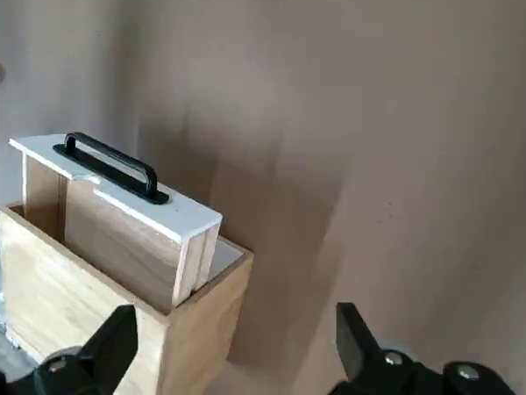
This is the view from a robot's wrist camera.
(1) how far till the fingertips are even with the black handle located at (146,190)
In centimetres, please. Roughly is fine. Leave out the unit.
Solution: 27
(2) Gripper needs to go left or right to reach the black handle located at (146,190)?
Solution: left
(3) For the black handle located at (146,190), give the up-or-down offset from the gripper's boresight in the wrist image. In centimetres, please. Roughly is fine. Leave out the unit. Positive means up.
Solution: 2
